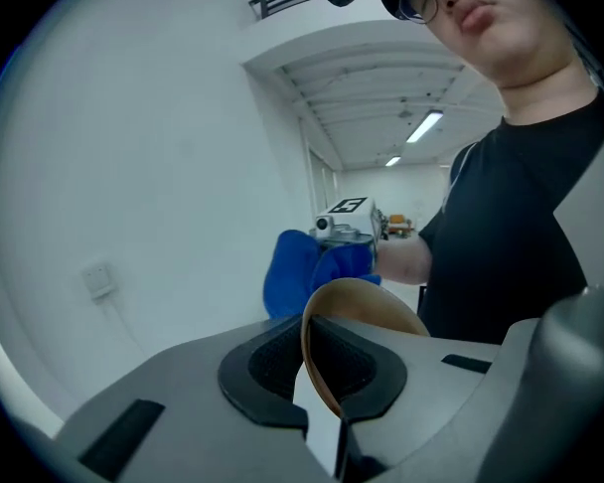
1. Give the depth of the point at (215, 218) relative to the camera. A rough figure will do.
The distance from the camera to the point at (215, 218) is 59 centimetres.
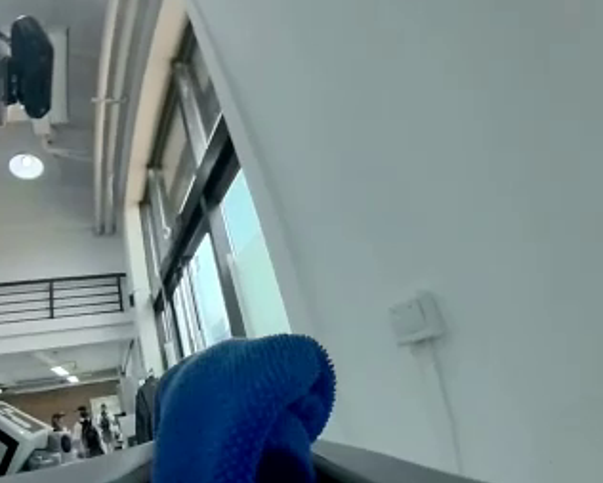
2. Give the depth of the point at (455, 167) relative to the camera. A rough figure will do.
The distance from the camera to the point at (455, 167) is 48 centimetres.
